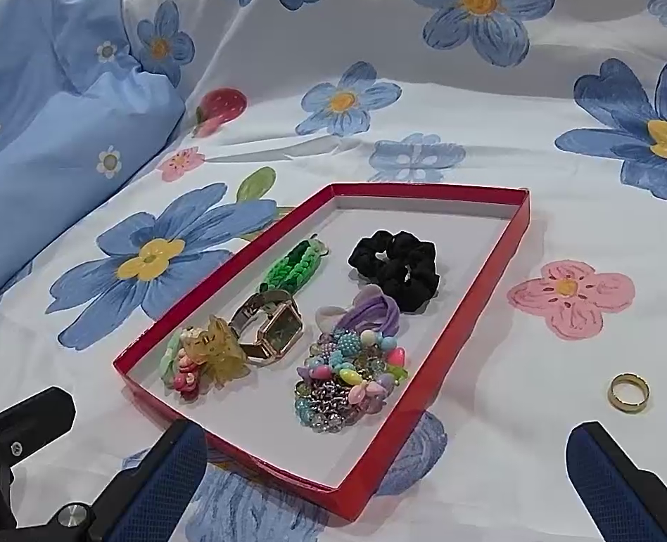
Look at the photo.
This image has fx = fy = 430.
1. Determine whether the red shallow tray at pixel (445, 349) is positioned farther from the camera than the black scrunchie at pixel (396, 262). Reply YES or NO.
NO
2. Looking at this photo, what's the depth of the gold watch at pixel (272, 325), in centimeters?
Estimated at 27.8 cm.
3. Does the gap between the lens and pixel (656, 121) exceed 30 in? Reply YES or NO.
NO
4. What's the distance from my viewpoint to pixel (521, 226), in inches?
Somewhere near 12.3 in.
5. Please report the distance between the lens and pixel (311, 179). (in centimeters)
The depth is 50.0 cm.
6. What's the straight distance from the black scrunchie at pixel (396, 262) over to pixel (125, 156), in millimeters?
Estimated: 544 mm.
